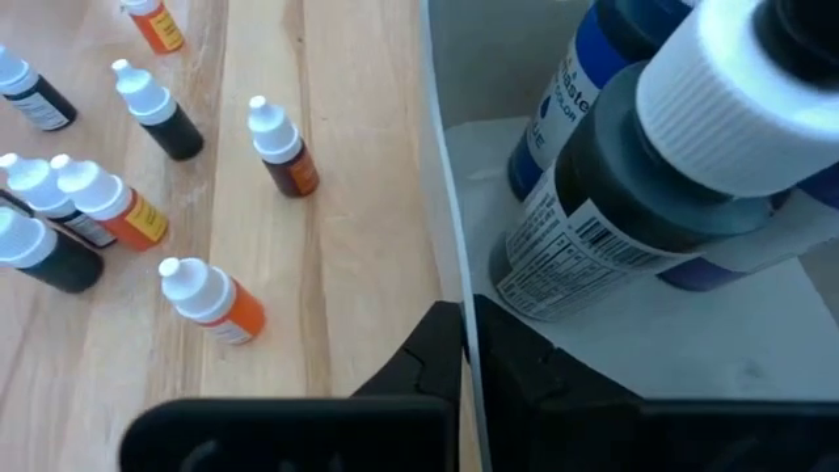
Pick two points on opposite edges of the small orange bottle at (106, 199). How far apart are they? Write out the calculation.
Actual size ≈ 1.7 cm
Opposite edges: (92, 218), (121, 181)
Apparent size = √((121 − 92)² + (218 − 181)²) = 47 px
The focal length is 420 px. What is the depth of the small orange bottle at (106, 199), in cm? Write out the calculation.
Depth = focal length × actual size ÷ apparent size = 420 × 1.7 ÷ 47 = 15.2 cm
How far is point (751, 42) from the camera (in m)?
0.062
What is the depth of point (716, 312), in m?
0.156
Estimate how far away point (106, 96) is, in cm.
23.3
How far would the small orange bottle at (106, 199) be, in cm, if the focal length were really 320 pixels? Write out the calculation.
Depth = focal length × actual size ÷ apparent size = 320 × 1.7 ÷ 47 = 11.6 cm
